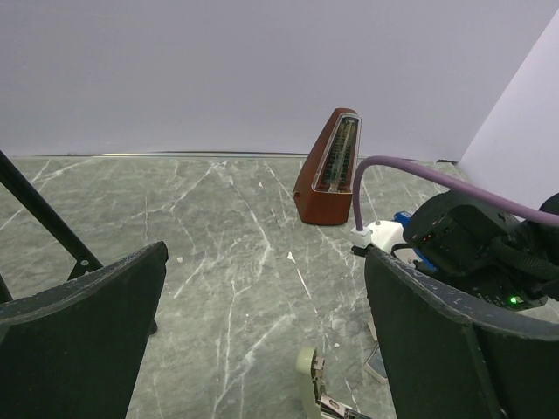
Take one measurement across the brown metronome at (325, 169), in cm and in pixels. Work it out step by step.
True size ~ 20.6 cm
Endpoints: (318, 225), (334, 110)
Size in pixels = sqrt((334 - 318)**2 + (225 - 110)**2) = 116 px
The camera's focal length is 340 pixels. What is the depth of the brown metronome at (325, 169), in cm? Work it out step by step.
Depth = focal length * true size / size in pixels = 340 * 20.6 / 116 = 60.4 cm
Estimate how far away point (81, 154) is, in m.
0.692
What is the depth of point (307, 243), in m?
0.603
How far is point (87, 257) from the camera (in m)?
0.303
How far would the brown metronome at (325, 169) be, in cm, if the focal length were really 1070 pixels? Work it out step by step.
Depth = focal length * true size / size in pixels = 1070 * 20.6 / 116 = 190.0 cm
